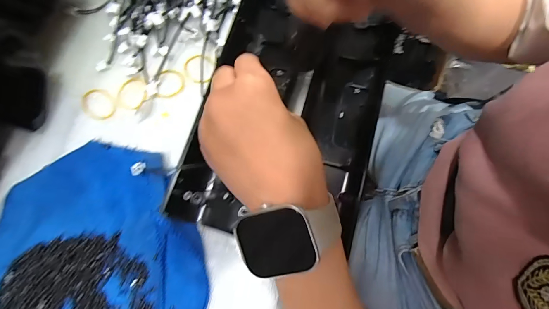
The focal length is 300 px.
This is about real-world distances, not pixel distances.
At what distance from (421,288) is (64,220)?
1.337 ft

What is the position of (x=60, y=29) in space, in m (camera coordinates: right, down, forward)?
(-0.211, -0.123, 0.296)

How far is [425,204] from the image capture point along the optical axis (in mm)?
372

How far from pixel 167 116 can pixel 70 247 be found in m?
0.130

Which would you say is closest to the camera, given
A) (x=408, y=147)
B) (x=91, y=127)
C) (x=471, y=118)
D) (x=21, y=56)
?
(x=21, y=56)

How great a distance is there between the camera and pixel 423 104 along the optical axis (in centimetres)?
49.9

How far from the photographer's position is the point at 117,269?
24.1cm

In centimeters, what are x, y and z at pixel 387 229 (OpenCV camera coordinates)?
(16.6, 10.9, 43.6)

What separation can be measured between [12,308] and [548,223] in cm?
37.9

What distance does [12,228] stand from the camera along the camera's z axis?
0.246m

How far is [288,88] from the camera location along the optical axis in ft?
0.914

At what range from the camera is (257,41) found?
292 mm

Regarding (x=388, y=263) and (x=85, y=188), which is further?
(x=388, y=263)

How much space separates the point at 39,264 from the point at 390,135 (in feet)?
1.543

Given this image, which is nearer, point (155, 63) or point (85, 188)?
point (85, 188)

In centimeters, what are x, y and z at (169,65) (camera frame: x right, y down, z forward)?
(-10.2, -8.7, 29.0)

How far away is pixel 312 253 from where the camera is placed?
163mm

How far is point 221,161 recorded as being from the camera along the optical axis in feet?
0.612

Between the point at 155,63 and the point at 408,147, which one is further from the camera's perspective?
the point at 408,147

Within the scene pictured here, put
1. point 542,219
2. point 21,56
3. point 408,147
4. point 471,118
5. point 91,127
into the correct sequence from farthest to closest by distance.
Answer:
point 408,147
point 471,118
point 91,127
point 21,56
point 542,219

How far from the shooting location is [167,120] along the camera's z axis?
27.8cm

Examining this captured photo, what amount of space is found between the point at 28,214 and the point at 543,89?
0.406 metres

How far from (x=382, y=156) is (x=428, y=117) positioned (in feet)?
0.312
